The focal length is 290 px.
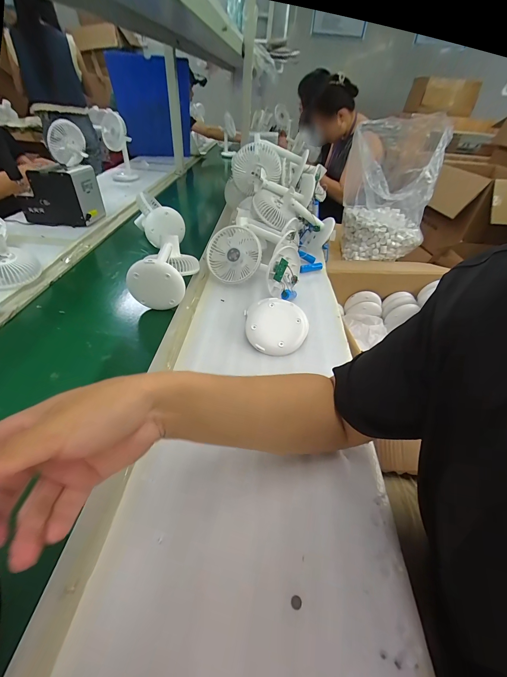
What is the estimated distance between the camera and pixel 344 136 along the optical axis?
1.251 meters

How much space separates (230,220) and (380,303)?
0.566 meters

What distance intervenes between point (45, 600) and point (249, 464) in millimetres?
213

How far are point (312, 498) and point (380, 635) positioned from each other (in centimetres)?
11.6

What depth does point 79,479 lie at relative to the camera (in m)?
0.216

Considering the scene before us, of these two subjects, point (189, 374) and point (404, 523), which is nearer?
point (189, 374)

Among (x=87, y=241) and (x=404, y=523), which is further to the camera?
(x=87, y=241)

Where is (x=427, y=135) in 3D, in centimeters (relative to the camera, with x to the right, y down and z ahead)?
(48.5, -56.4, 79.3)

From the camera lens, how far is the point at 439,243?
139.9cm

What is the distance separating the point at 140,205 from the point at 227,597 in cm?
90.6

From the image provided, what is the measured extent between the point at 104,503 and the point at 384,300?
33.57 inches

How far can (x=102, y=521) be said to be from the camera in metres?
0.293

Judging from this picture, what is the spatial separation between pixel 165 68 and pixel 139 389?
5.858 ft

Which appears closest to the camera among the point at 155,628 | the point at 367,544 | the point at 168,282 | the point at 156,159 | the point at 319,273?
the point at 155,628

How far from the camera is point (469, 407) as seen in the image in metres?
0.218

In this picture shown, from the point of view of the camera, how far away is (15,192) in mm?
825

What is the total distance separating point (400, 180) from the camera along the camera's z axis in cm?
96.2

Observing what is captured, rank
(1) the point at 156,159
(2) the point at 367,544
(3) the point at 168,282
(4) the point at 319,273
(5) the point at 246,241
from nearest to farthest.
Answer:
(2) the point at 367,544 < (3) the point at 168,282 < (5) the point at 246,241 < (4) the point at 319,273 < (1) the point at 156,159

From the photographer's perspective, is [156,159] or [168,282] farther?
[156,159]

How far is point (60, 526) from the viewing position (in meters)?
0.185

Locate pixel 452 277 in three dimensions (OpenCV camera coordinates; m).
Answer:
(0.161, -0.049, 0.230)

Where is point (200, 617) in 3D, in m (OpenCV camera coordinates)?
(-0.046, 0.244, 0.250)

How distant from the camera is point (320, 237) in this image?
2.589 ft
